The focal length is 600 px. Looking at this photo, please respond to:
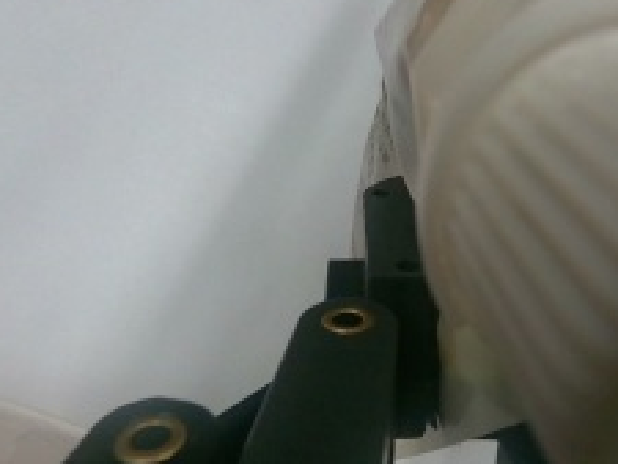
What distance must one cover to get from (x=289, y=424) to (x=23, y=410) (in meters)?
0.208

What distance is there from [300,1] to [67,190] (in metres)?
0.170

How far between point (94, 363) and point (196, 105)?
0.138 meters

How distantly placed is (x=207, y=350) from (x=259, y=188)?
0.081 meters

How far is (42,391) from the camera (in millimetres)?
239

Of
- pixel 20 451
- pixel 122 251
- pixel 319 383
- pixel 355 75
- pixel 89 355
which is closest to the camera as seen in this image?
pixel 319 383

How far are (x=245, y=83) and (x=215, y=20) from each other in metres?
0.053

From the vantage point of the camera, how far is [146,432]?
6.4cm

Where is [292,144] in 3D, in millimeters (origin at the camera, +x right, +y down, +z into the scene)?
(-7, -43, 298)

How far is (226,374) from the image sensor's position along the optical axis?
238 mm

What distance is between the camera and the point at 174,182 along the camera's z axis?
28.9 cm

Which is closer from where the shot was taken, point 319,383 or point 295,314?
point 319,383

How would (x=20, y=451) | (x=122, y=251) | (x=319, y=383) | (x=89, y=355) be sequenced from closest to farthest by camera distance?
(x=319, y=383) → (x=20, y=451) → (x=89, y=355) → (x=122, y=251)

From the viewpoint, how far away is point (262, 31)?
13.47 inches

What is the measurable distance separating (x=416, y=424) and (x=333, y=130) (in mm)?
233

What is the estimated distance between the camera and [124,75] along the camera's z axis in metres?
0.327

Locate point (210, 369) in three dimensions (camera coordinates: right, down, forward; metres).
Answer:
(-0.038, 0.054, 0.240)

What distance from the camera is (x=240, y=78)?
0.323m

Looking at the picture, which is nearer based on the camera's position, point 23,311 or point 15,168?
point 23,311

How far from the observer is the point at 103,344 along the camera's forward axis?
24.8 centimetres

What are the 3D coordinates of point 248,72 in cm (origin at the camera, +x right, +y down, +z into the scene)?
(-3.1, -8.5, 32.5)

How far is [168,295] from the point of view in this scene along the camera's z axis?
0.258 m

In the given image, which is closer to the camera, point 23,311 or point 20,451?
point 20,451
